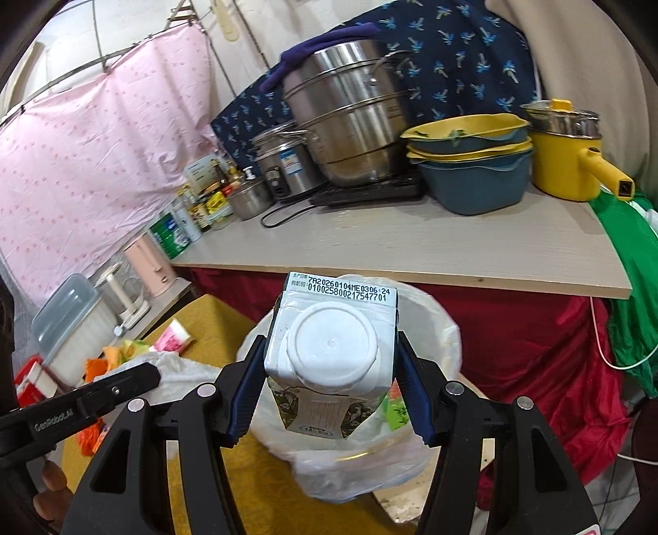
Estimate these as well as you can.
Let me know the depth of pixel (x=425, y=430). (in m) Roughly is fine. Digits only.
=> 0.07
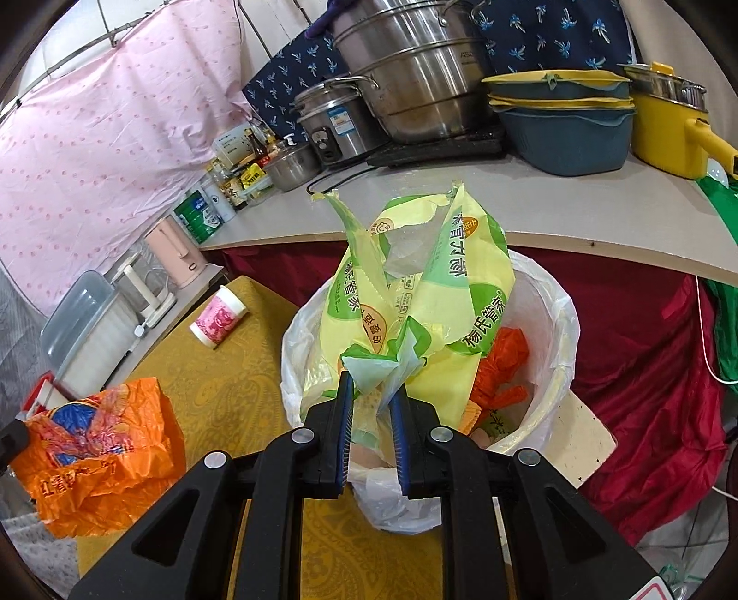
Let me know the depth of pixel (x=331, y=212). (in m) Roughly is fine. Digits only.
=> 0.50
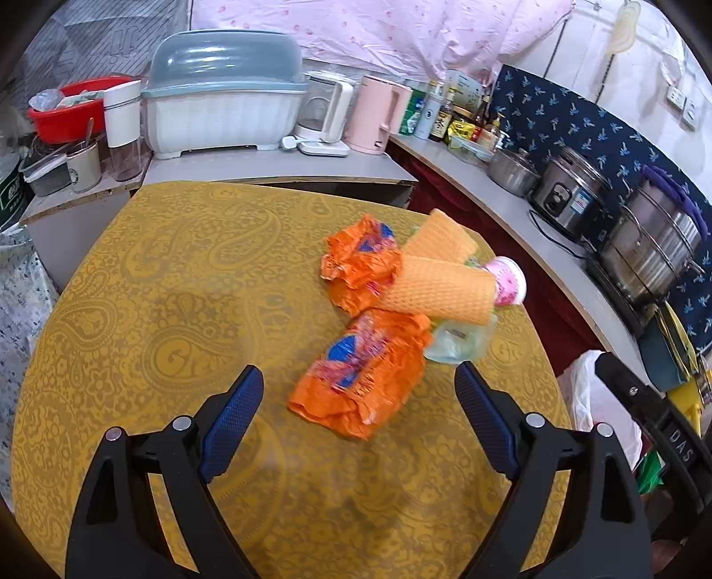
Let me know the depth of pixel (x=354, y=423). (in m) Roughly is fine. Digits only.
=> 0.19
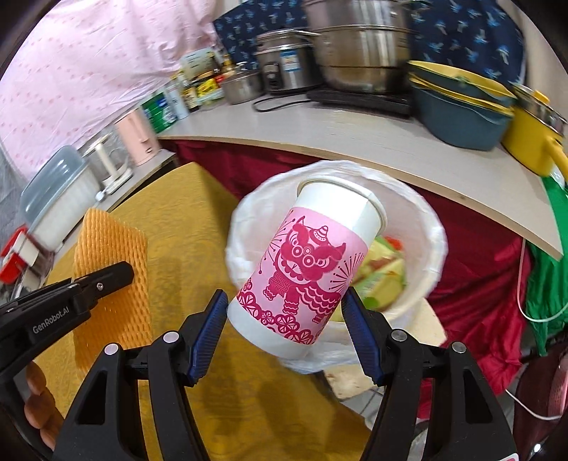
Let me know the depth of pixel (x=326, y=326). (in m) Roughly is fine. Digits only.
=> 0.18
